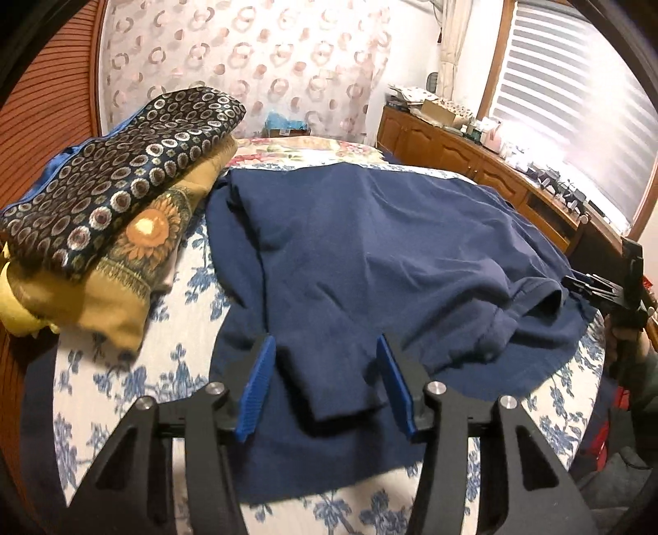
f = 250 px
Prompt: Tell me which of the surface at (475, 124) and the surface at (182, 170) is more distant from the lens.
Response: The farther one is the surface at (475, 124).

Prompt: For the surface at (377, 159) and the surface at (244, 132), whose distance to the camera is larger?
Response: The surface at (244, 132) is further away.

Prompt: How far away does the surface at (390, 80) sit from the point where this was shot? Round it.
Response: The camera is 6 feet from the surface at (390, 80).

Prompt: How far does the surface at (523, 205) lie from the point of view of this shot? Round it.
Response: Somewhere near 3 feet.

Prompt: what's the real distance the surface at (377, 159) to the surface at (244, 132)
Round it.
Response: Around 4 feet, point to point.

